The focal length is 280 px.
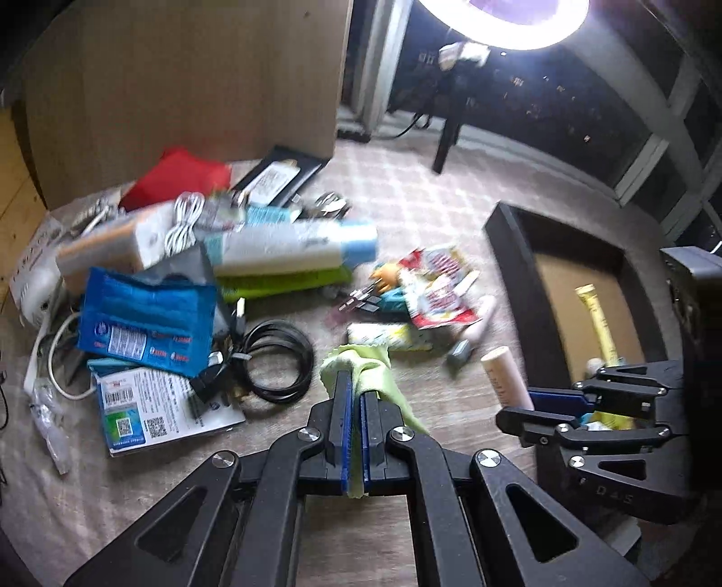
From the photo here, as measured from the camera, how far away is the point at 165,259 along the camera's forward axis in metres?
0.164

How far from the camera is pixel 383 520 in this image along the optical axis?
0.474ft

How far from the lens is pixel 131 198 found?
20.9 centimetres

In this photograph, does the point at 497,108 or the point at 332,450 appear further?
the point at 497,108

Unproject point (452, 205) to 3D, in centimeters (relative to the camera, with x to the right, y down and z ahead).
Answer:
(11.8, -12.6, 30.9)

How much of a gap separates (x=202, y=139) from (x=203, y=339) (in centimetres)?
27.3

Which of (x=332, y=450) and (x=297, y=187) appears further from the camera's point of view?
(x=297, y=187)

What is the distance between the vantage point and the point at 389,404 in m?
0.101

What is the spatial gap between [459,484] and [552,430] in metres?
0.087

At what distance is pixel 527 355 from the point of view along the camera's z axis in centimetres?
20.6

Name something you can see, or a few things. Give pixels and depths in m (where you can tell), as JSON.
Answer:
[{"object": "blue packet", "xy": [145, 321], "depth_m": 0.156}, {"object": "dark container", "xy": [512, 280], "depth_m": 0.238}, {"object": "black cable coil", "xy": [275, 361]}, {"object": "light green cloth", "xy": [367, 364]}]

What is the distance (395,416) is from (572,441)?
91 millimetres

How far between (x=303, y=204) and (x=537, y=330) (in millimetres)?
256

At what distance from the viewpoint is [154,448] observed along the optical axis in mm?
142

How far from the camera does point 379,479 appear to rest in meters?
0.066

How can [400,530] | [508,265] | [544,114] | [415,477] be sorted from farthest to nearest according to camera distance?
[544,114], [508,265], [400,530], [415,477]

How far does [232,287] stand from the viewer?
7.41 inches

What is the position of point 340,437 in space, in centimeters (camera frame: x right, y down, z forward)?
(-0.5, 4.0, 7.8)
